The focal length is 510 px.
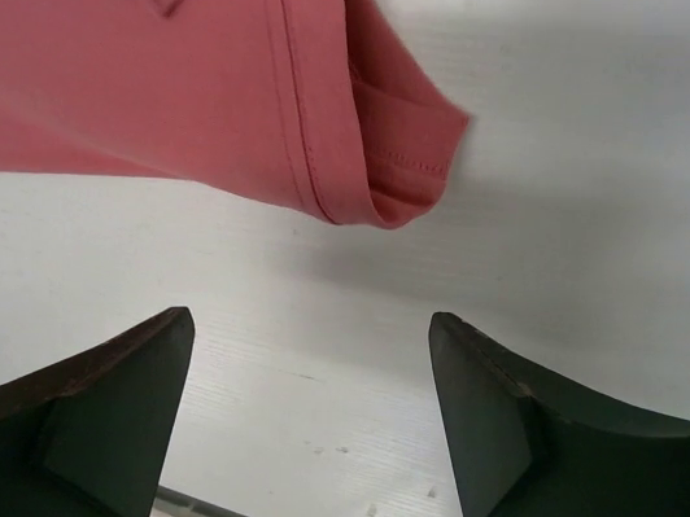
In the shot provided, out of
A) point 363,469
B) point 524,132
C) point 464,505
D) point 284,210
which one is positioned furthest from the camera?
point 363,469

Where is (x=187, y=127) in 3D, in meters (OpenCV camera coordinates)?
(-0.053, -0.044, 0.171)

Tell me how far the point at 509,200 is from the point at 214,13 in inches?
4.07

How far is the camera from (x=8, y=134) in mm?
213

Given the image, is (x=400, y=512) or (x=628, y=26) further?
(x=400, y=512)

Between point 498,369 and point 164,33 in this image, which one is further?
point 164,33

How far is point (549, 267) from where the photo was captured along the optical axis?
0.543 ft

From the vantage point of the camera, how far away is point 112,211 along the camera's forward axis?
8.73 inches

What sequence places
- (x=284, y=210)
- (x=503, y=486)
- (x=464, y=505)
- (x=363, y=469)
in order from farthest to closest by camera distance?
(x=363, y=469)
(x=284, y=210)
(x=464, y=505)
(x=503, y=486)

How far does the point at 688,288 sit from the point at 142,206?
0.655 feet

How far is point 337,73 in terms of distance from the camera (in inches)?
5.54

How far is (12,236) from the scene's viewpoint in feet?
0.869

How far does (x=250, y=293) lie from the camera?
21.8 centimetres

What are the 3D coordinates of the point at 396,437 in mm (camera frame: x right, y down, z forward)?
(24, 84, 237)

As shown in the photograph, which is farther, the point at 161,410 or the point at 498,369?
the point at 161,410

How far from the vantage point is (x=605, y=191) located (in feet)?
0.478

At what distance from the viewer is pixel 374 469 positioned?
25.7 cm

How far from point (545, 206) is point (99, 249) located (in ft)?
0.653

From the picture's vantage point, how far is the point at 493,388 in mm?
96

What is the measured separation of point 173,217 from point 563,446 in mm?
179

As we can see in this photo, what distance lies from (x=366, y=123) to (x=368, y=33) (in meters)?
0.026

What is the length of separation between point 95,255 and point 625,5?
23.3cm

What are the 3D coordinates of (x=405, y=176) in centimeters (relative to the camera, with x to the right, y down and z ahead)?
(1.9, -2.6, 16.1)
